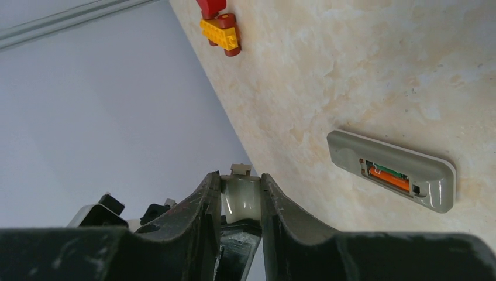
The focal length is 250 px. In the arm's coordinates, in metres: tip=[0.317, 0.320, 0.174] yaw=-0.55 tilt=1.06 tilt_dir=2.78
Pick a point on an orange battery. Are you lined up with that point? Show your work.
Orange battery: at (385, 175)
Spot straight below the gripper: (419, 84)
Gap right in the picture ≈ 0.034 m (measured in the arm's xy plane; from this camera angle, the point appears left of the landing spot)
Gap up in the picture ≈ -0.085 m
Picture right, in the arm's axes = (cos(yaw), sin(yaw)) = (cos(-0.55), sin(-0.55)) = (0.853, -0.523)
Picture up, in the arm's axes = (-sin(yaw), cos(yaw)) = (0.523, 0.853)
Move = gap right × picture right + gap up × picture up = 0.034 × (0.853, -0.523) + (-0.085) × (0.523, 0.853) = (-0.015, -0.090) m
New position = tip + move = (0.317, 0.320) + (-0.015, -0.090) = (0.302, 0.230) m
Distance to move = √((-0.015)² + (-0.090)²) = 0.091 m
Lined up (within 0.02 m)? 0.091 ≥ 0.02, so no
